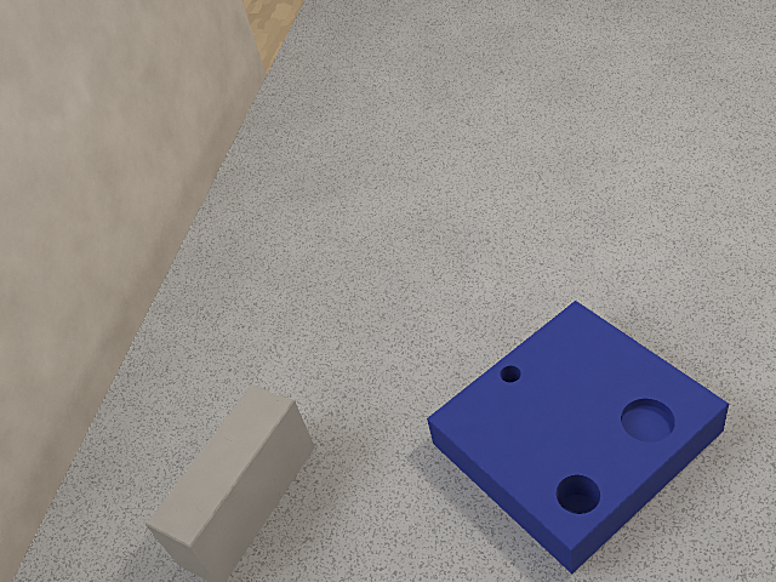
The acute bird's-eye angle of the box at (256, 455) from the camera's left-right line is 61°.
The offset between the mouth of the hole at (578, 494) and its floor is 2.0 centimeters.
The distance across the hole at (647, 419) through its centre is 2.7 centimeters.
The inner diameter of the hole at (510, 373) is 1.2 centimeters.
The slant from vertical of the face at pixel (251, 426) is 90°.
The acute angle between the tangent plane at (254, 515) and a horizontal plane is 90°.
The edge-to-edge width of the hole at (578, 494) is 2.1 centimeters.
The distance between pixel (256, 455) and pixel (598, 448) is 17.4 centimeters.
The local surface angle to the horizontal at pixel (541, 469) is 0°.
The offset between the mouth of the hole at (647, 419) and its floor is 0.6 centimeters.
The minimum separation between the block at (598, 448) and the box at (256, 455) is 6.8 centimeters.
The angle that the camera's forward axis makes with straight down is 44°.
